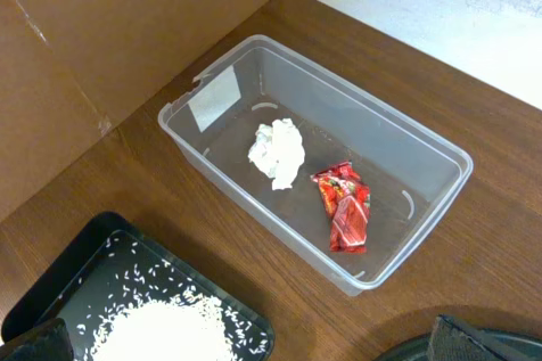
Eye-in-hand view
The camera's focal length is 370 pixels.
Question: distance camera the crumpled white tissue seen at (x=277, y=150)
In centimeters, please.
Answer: 48.4

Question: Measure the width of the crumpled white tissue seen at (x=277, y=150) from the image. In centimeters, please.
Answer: 7.2

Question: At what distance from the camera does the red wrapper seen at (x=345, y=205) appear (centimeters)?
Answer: 43.4

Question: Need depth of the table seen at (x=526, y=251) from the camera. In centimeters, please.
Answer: 42.1

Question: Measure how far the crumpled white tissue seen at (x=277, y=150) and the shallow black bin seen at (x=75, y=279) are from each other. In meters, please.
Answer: 0.302

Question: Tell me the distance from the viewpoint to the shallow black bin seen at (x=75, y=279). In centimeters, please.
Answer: 45.9

